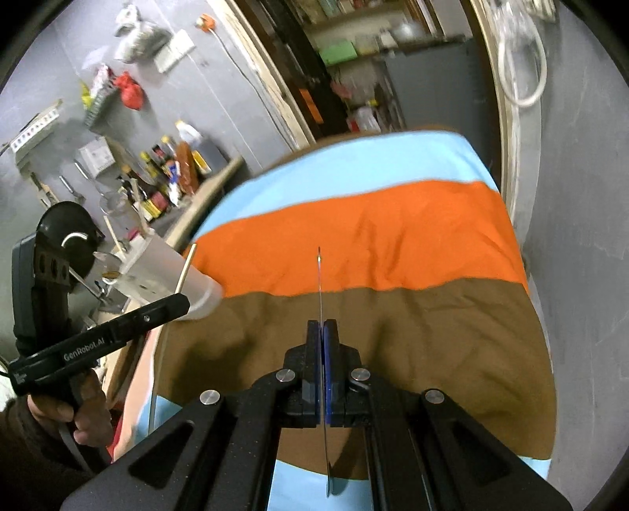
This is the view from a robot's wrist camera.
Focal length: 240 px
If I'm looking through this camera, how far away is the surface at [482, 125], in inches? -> 31.5 inches.
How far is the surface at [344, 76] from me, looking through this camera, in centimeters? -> About 146.5 centimeters.
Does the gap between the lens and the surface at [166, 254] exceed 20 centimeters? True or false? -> true
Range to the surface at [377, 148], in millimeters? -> That's 362 millimeters.
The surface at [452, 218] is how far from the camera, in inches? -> Its depth is about 8.9 inches.
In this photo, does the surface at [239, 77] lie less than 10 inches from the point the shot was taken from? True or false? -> false
